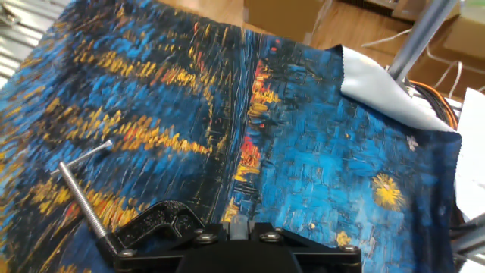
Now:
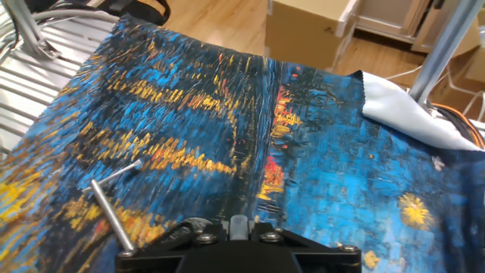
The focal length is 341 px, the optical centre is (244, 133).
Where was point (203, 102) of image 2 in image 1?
[177, 77]
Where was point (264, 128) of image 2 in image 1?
[241, 106]
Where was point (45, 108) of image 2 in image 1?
[6, 82]
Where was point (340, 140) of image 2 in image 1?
[317, 119]
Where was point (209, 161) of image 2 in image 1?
[184, 142]
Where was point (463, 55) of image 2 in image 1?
[442, 24]
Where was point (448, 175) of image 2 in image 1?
[421, 155]
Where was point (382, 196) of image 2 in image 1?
[356, 176]
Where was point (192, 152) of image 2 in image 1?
[167, 132]
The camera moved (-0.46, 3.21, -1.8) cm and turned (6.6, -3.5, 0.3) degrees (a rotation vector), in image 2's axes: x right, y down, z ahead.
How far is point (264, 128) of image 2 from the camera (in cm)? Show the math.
Match in image 1: (241, 106)
Lens distortion: small
Corrected for the turn = (241, 106) rotated by (-6.6, 3.5, -0.3) degrees = (262, 145)
Disparity in y = 145 - 128 = 17 px
Pixels from centre = 145 - 133 = 12 px
Depth = (focal length * move down - pixels from centre * move ahead) / disparity = (341 * 3.21 - 12 * (-1.8)) / 17 = (1094.61 - (-21.6)) / 17 = 1116.21 / 17 = 65.7 cm
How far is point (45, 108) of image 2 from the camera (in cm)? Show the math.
Match in image 1: (6, 82)
Lens distortion: small
Corrected for the turn = (6, 82) rotated by (-6.6, 3.5, -0.3) degrees = (38, 124)
Disparity in y = 124 - 108 = 16 px
Pixels from centre = 124 - 133 = -9 px
Depth = (focal length * move down - pixels from centre * move ahead) / disparity = (341 * 3.21 - (-9) * (-1.8)) / 16 = (1094.61 - 16.2) / 16 = 1078.41 / 16 = 67.4 cm
